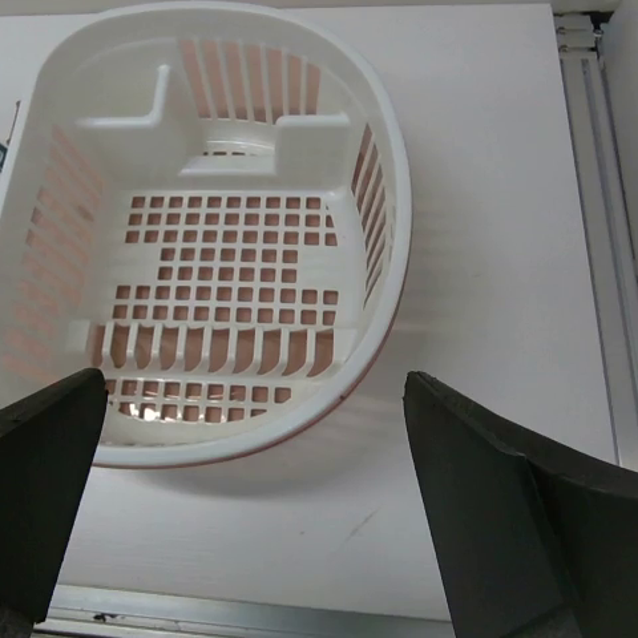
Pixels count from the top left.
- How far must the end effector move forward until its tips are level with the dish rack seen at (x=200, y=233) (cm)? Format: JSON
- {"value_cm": 34.9}
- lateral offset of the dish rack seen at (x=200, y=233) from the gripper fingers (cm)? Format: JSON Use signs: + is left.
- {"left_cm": 7.5}
